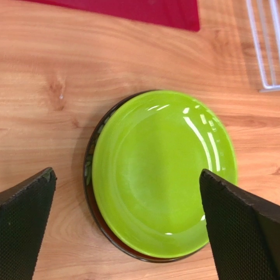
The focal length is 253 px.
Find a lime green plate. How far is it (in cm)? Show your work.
Position in the image: (161, 175)
Opposite edges: (120, 249), (193, 98)
Size in pixels = sqrt((193 - 120)^2 + (249 - 98)^2) = 168 px
Physical size: about 15.6 cm
Distance from the camera = focal length * physical size / size in pixels = 253 * 15.6 / 168 = 23.5 cm
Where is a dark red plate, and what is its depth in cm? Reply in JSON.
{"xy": [89, 180], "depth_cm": 20.7}
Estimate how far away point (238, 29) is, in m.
0.317
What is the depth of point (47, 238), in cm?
21.0
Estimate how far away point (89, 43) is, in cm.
24.1
